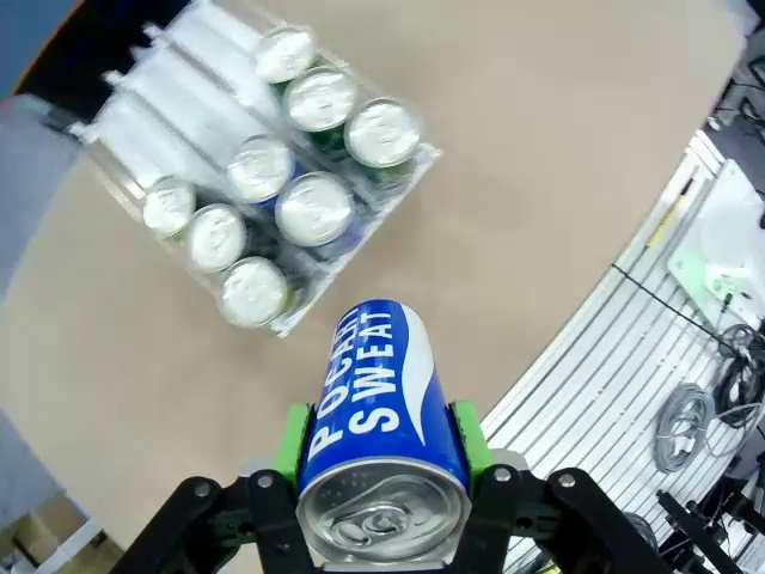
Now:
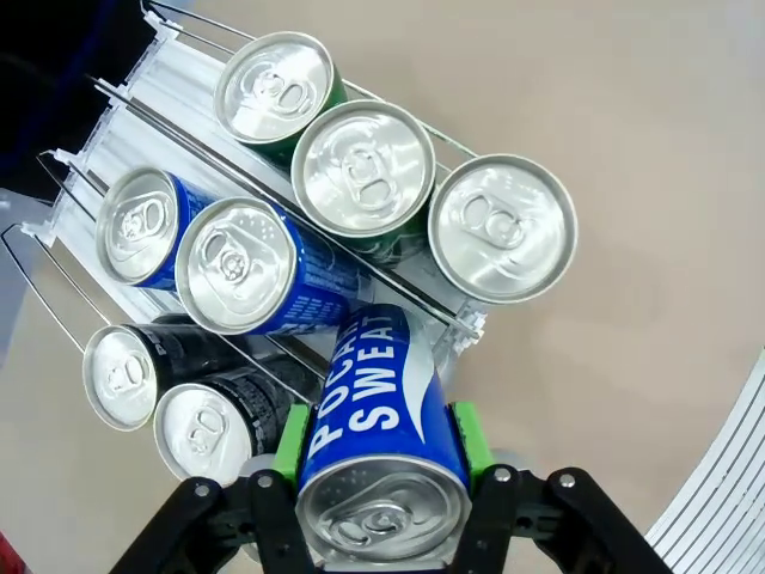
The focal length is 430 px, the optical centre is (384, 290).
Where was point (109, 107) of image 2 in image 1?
[153, 45]
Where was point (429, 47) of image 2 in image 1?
[387, 32]
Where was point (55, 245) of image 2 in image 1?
[96, 143]
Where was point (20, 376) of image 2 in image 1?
[48, 244]
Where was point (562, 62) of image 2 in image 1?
[478, 51]
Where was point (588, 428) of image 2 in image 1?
[465, 297]
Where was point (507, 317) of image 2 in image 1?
[413, 212]
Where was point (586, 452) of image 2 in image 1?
[463, 315]
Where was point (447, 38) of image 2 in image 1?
[400, 28]
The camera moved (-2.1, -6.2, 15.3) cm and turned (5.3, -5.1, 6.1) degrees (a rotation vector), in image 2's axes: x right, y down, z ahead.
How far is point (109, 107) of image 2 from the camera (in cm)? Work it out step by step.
Same point in image 1: (153, 45)
Lens distortion: too large to triangulate
Depth by eye ≈ 31.6 cm
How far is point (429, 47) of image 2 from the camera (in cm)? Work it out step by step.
Same point in image 1: (387, 32)
Lens distortion: too large to triangulate
Depth by eye ≈ 28.9 cm
